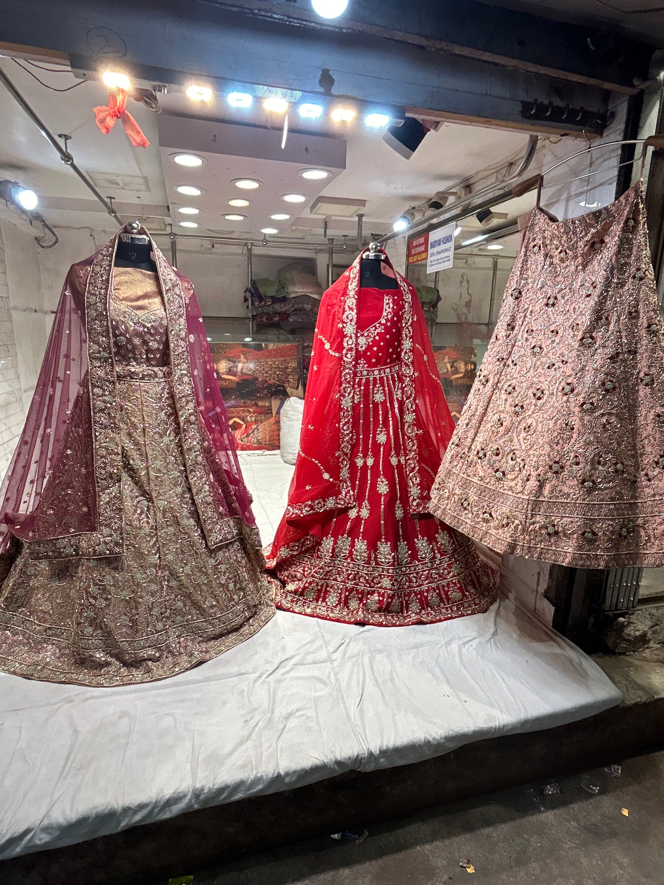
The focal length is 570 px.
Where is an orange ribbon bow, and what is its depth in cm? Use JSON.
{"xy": [121, 115], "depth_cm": 181.1}
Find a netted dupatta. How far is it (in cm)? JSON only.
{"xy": [337, 415], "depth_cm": 247.9}
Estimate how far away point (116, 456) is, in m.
2.099
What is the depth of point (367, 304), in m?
2.477
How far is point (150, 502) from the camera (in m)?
2.152
